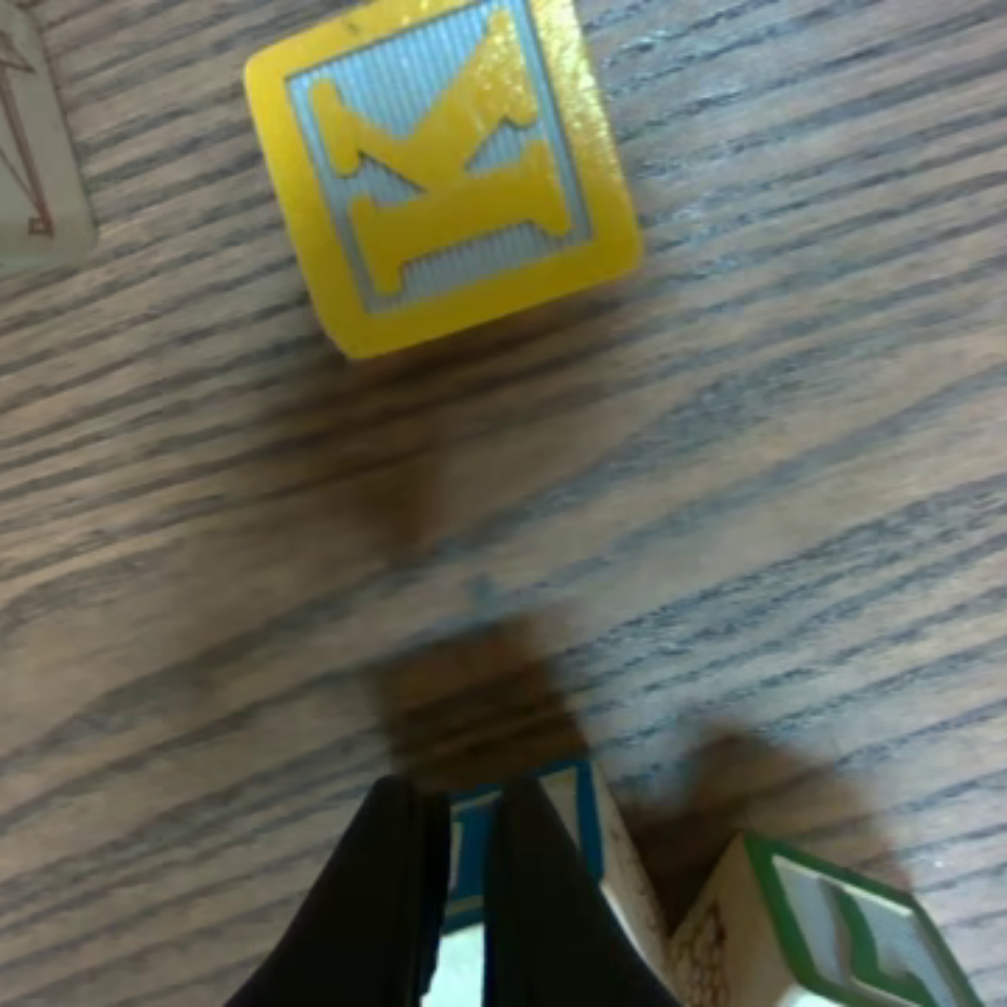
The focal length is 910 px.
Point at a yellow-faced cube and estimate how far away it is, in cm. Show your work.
Pixel: (426, 107)
Edge pixels: (284, 208), (602, 108)
Size in the image = sqrt((602 - 284)**2 + (208 - 108)**2) = 333 px
Real size ~ 3.0 cm
Depth = focal length * real size / size in the image = 910 * 3.0 / 333 = 8.2 cm
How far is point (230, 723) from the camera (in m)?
0.135
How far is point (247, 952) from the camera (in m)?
0.146
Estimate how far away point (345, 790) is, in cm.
13.6
